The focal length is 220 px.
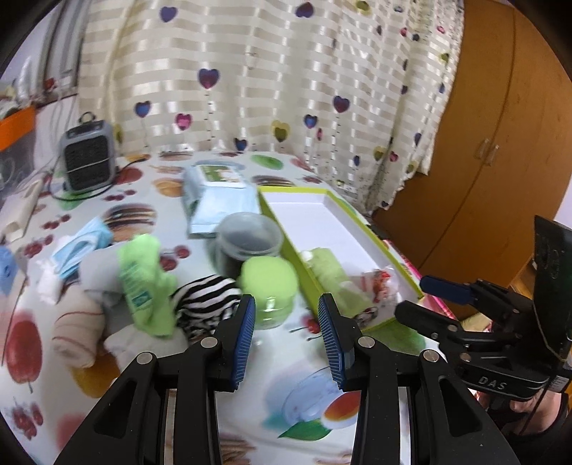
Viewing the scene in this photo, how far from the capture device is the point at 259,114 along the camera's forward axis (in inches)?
22.85

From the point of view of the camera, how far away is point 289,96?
56.4 centimetres

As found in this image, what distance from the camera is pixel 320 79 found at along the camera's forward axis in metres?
0.518

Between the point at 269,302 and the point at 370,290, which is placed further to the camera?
the point at 370,290

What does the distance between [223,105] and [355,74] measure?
1.519ft

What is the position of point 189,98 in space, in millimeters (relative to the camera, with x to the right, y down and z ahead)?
(-259, -393, 462)

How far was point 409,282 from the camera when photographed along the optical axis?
0.914 feet

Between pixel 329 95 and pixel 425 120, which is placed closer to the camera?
pixel 329 95

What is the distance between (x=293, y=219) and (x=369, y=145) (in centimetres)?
65.3

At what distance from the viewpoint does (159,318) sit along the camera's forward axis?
156mm

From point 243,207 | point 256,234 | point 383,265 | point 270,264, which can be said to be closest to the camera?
point 270,264

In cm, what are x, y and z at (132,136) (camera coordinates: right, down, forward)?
(-40.4, -28.3, 42.9)

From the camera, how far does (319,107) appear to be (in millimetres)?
596

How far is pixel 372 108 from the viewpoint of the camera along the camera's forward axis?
2.255 ft

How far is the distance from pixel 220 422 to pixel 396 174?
3.382 ft

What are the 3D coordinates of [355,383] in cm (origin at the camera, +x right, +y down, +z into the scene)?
(2.5, 5.1, 6.5)

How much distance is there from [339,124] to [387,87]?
26.5 centimetres

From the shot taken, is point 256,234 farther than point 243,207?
No

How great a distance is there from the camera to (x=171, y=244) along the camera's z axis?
0.864 ft

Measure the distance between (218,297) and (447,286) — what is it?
20.7 centimetres

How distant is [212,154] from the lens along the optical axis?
0.538 meters

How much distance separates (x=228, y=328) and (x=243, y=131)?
634 mm

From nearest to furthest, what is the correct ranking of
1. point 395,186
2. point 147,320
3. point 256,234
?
point 147,320 < point 256,234 < point 395,186
